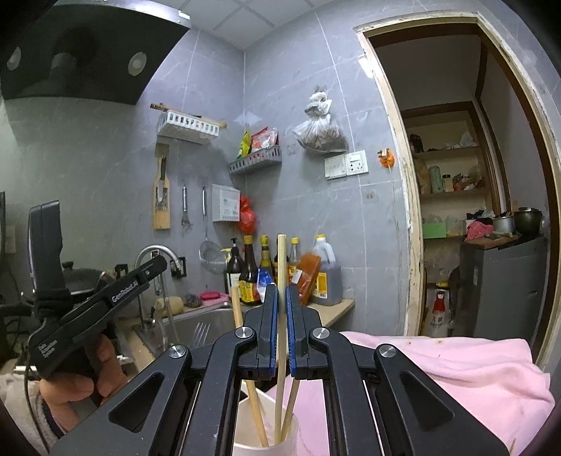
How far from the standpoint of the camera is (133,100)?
0.583 meters

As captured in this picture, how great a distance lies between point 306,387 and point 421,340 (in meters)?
0.257

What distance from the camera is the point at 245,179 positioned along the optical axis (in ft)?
3.586

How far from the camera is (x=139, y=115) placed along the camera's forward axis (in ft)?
2.104

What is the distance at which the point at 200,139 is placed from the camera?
0.822 metres

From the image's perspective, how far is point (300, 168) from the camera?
0.883 meters

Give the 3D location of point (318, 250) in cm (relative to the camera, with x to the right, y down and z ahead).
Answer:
(14.5, 5.9, 76.2)

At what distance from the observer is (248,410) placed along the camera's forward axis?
5.89 inches

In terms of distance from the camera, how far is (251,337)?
7.6cm

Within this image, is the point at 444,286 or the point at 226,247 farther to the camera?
the point at 444,286

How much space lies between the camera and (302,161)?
2.884 feet

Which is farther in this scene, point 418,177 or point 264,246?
point 418,177

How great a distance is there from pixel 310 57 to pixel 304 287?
107.6 cm

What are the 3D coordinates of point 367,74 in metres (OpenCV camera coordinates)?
(0.371, -0.660, 0.654)

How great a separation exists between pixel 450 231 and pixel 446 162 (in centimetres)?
64.4

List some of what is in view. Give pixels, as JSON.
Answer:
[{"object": "upright wooden chopstick", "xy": [281, 301]}, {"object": "pink cloth", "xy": [455, 378]}, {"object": "white cup", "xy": [269, 427]}, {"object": "black range hood", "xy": [77, 52]}]

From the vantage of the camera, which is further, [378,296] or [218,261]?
[218,261]

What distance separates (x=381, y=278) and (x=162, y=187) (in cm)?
88.0
